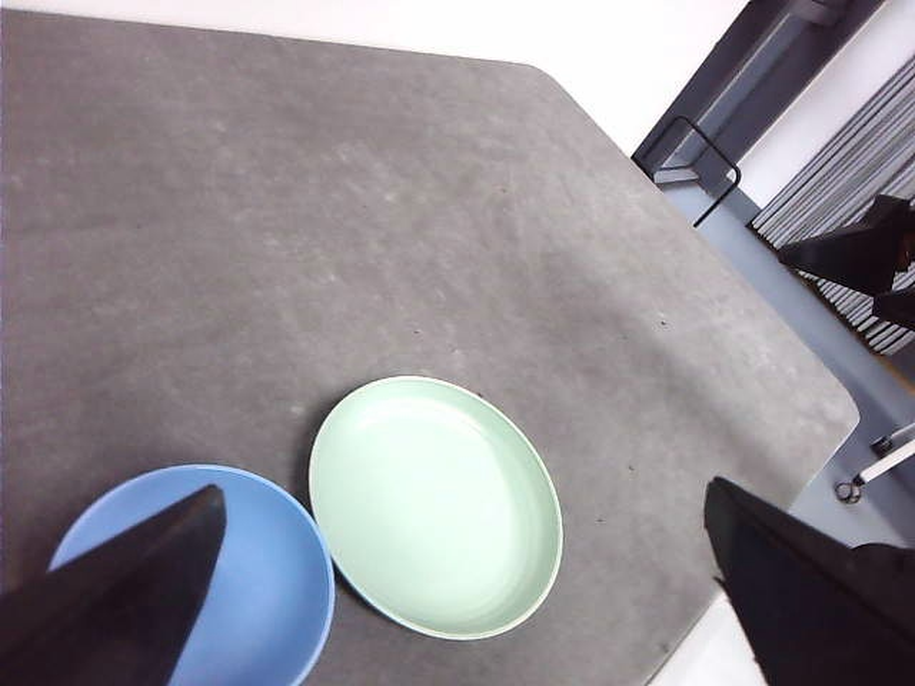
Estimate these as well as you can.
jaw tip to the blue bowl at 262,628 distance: 0.297 m
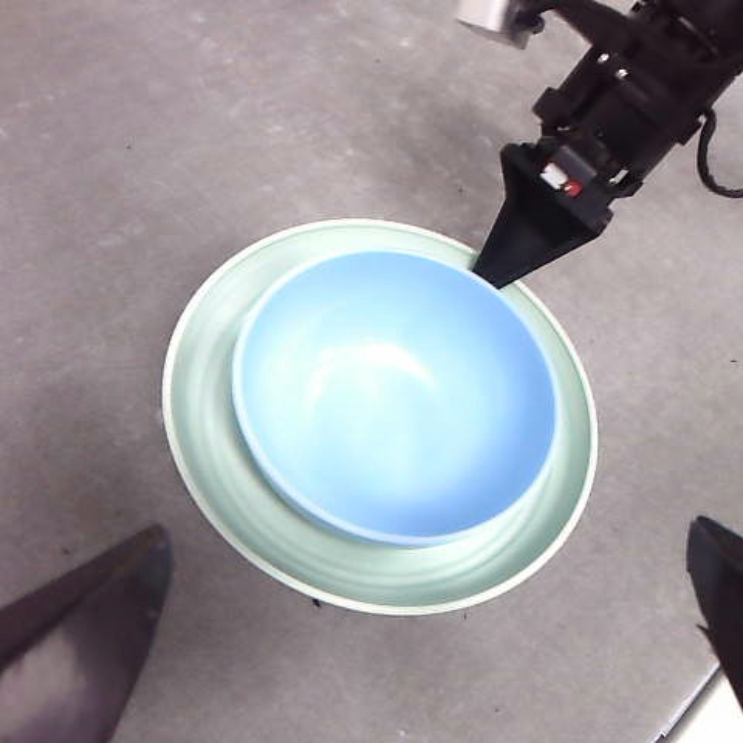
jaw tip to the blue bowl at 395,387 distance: 0.235 m
